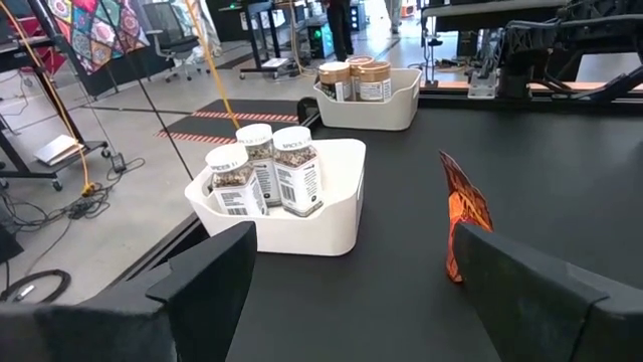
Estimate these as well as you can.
The white lid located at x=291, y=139 left of the hand?
a: No
b: Yes
b
Assuming the fingertips can cover 0.18 metres in a straight line, is the white-lidded jar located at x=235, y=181 close enough for them to reach?
a: No
b: Yes
a
Tell me: right or left, which direction moves the gripper away from the red-orange sachet?
a: right
b: left
b
Toward the red-orange sachet in the image: is the white lid moved up or down?
a: up
b: down
b
